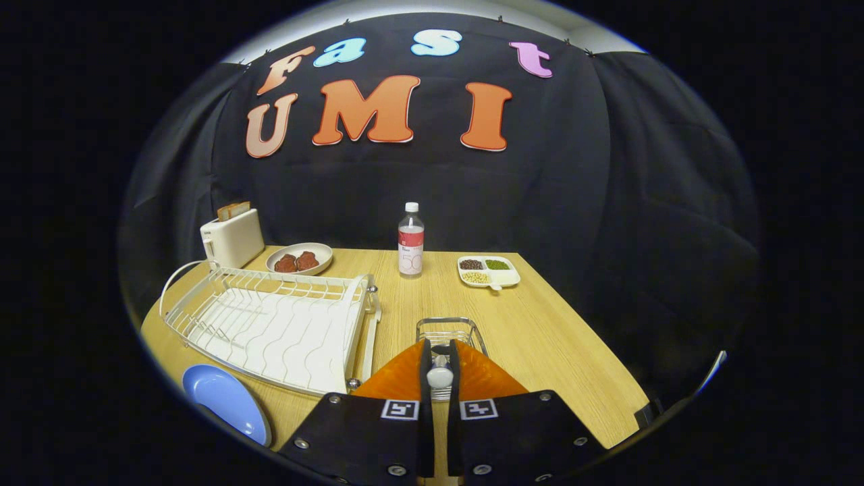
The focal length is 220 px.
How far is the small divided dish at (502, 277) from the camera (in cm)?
55.6
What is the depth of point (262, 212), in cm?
66.3
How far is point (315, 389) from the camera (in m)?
0.188
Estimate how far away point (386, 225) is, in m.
0.720
